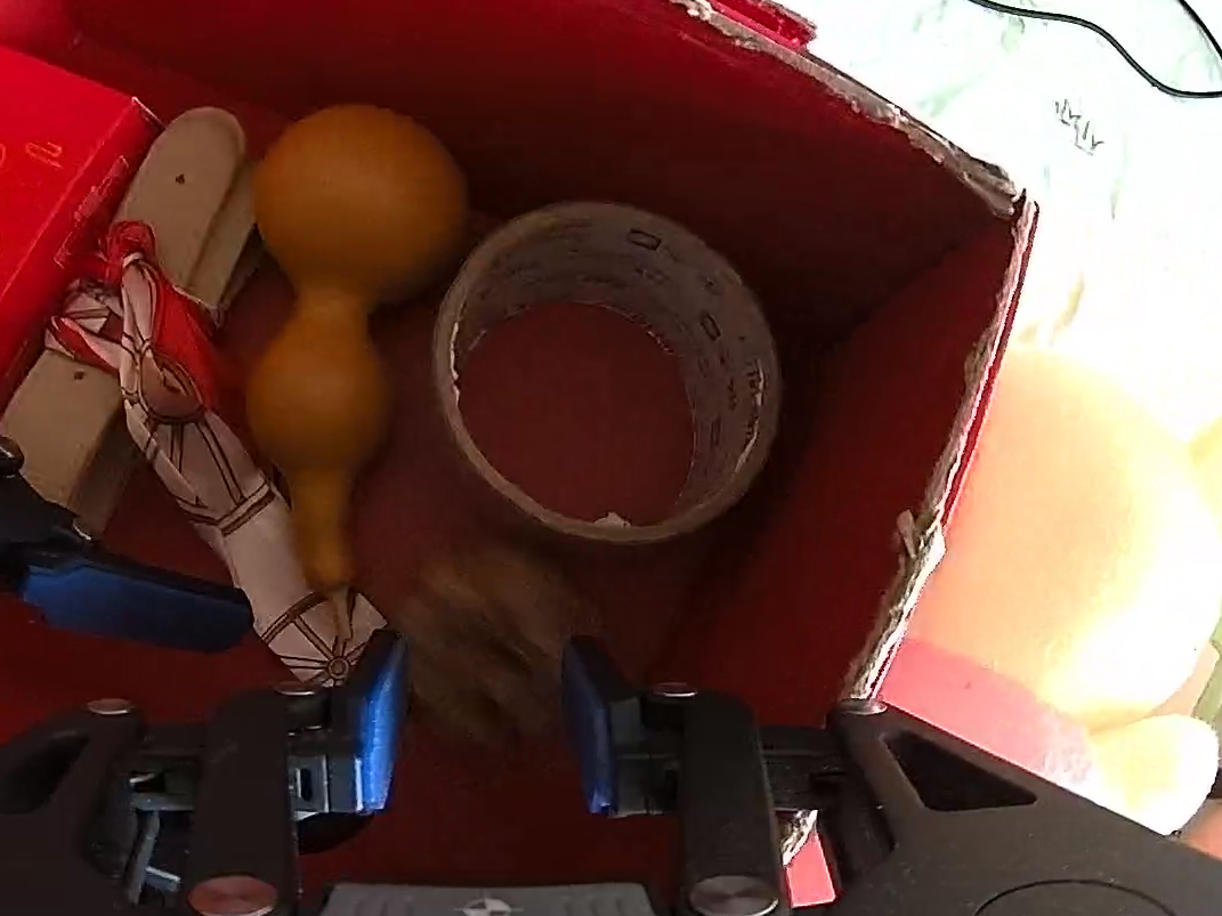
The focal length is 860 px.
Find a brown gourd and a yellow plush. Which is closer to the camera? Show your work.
Brown gourd: at (356, 194), depth ~ 20.8 cm
Yellow plush: at (1078, 580), depth ~ 14.7 cm
Compare the depths: 14.7 < 20.8
Closer: yellow plush
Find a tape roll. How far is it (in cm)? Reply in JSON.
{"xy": [622, 260], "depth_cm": 22.3}
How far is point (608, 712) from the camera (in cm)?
10.2
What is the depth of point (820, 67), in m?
0.135
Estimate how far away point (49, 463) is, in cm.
20.6
